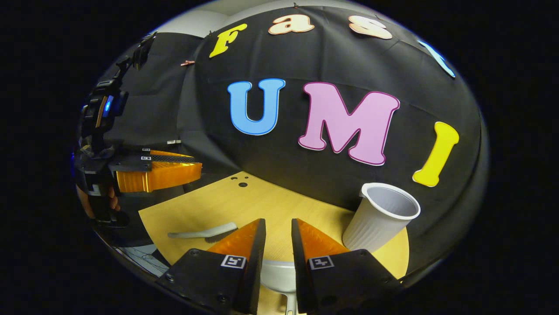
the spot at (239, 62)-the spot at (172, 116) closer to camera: the spot at (239, 62)
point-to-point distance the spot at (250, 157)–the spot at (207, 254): 79cm
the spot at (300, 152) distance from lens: 63cm
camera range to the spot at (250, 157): 84cm
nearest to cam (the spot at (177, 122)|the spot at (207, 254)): the spot at (207, 254)
